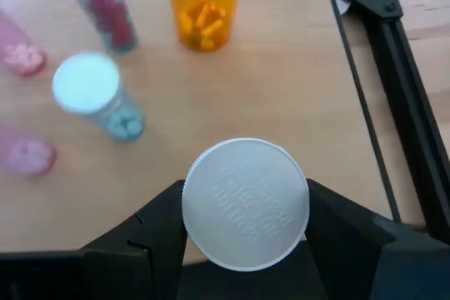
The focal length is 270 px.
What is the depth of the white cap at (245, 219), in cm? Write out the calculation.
Actual span: about 4.5 cm
Endpoints: (245, 138), (245, 271)
Span in pixels = 271 - 138 = 133 px
Depth = focal length * actual span / span in pixels = 270 * 4.5 / 133 = 9.1 cm
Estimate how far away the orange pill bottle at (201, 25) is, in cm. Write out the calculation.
Actual span: about 3.5 cm
Endpoints: (176, 25), (232, 25)
Span in pixels = 232 - 176 = 56 px
Depth = focal length * actual span / span in pixels = 270 * 3.5 / 56 = 16.9 cm
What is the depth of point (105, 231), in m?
0.157
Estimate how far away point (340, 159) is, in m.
0.177
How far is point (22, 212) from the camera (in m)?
0.155
